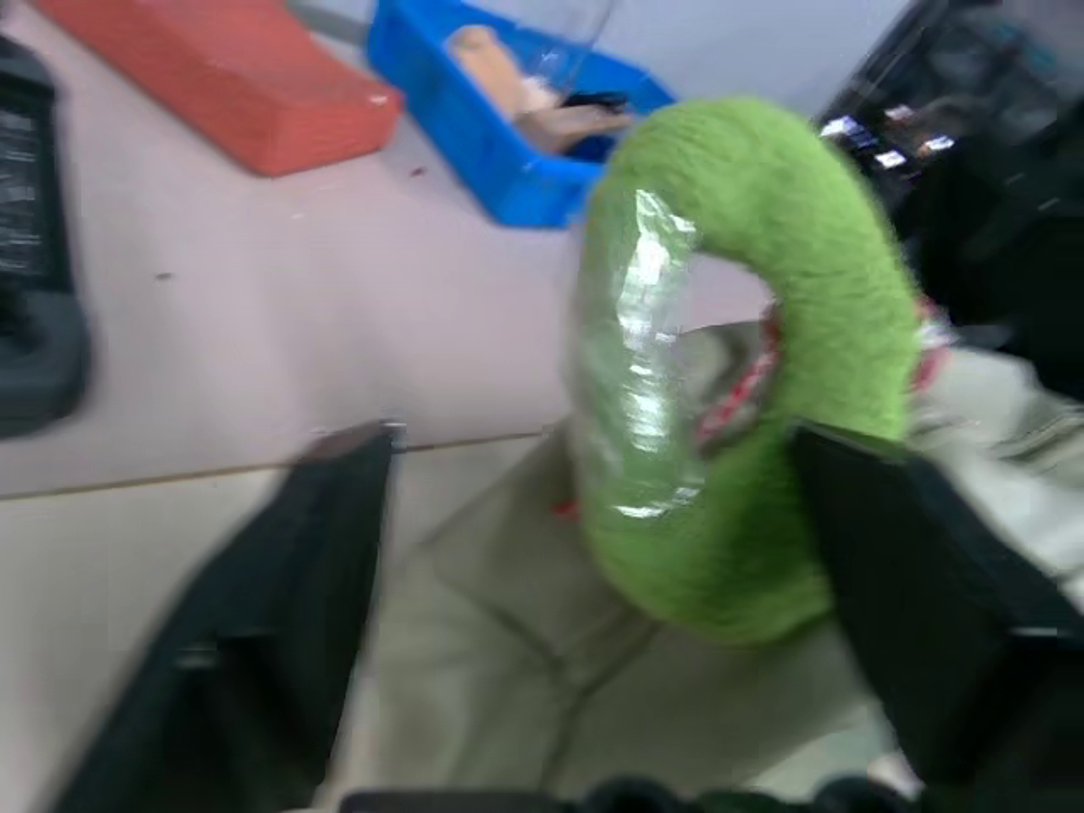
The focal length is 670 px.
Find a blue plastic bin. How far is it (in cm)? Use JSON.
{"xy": [529, 187], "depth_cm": 43.6}
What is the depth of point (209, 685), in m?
0.060
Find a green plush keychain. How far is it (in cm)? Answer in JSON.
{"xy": [702, 541], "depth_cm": 10.8}
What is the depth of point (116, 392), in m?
0.233
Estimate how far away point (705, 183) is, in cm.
10.5
